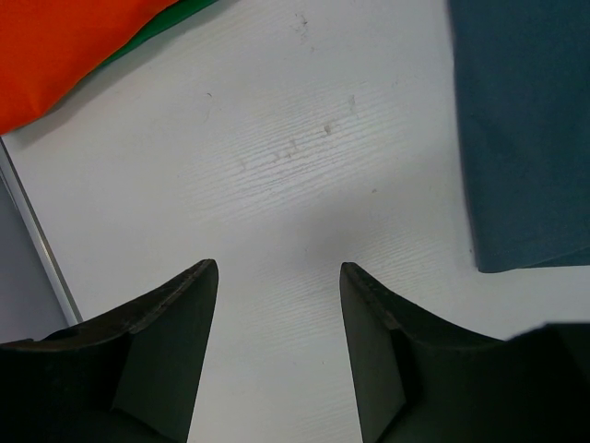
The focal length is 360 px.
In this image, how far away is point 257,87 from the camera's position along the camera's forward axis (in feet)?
0.967

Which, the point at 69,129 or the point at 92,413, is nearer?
the point at 92,413

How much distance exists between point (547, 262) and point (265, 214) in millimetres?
232

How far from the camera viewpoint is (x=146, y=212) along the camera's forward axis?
0.321 meters

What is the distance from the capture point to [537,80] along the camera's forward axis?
264 mm

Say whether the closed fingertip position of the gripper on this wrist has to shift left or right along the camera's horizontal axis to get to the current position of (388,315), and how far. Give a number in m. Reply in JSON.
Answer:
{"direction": "right", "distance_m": 0.030}

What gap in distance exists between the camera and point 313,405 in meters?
0.327

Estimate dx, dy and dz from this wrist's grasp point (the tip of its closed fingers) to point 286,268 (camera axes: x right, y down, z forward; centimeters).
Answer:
(0.1, 1.8, 16.3)

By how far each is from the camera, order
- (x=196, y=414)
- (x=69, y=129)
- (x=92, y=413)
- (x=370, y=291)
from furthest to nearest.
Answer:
(x=196, y=414), (x=69, y=129), (x=370, y=291), (x=92, y=413)

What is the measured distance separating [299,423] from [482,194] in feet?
0.842

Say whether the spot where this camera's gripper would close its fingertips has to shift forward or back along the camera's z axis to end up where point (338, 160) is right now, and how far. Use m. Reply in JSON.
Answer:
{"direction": "forward", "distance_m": 0.146}

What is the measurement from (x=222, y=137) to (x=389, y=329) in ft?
0.845

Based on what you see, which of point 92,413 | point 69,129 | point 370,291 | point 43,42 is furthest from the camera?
point 69,129

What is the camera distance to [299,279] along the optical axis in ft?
1.026

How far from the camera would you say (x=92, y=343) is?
0.065 m

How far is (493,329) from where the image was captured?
300mm

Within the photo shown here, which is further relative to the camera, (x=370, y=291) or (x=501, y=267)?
(x=501, y=267)

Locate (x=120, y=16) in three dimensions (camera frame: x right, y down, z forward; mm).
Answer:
(-119, -147, 248)

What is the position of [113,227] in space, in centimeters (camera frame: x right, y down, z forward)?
(-16.1, 0.0, 32.6)

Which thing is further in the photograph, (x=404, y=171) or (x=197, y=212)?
(x=197, y=212)

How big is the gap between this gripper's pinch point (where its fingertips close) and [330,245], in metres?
0.161

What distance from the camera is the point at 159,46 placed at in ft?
0.981

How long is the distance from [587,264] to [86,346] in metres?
0.346

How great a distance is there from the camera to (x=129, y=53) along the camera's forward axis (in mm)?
303

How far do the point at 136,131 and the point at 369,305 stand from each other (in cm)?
28.4

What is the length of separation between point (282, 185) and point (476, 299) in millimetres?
188

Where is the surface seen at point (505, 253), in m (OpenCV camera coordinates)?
(0.170, 0.021, 0.282)
